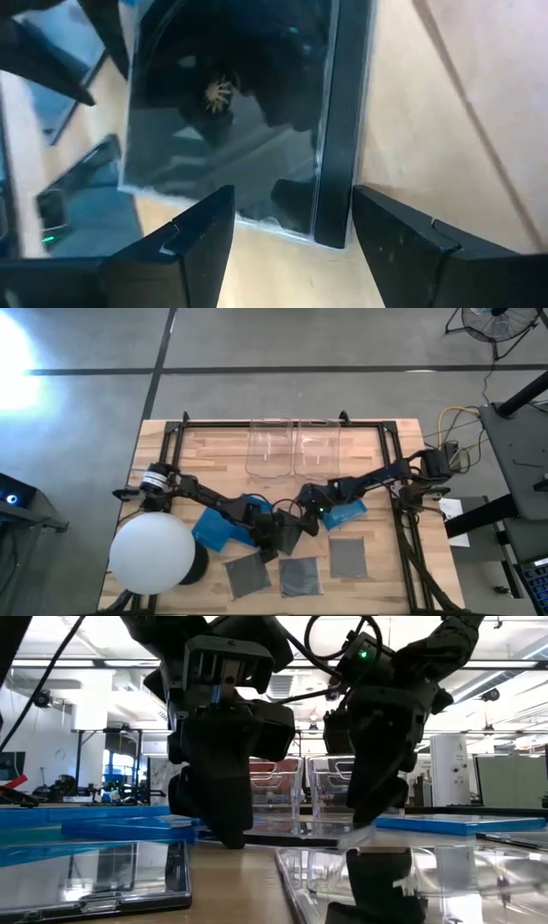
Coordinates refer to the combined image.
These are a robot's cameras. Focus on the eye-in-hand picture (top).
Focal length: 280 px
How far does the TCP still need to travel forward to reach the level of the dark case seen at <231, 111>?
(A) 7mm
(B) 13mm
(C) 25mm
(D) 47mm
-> (D)
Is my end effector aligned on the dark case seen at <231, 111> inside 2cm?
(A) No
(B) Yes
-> (A)
